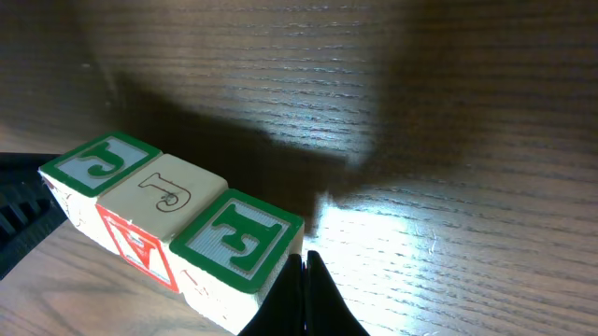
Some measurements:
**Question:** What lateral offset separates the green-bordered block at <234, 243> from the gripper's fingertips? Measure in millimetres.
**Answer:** left 18 millimetres

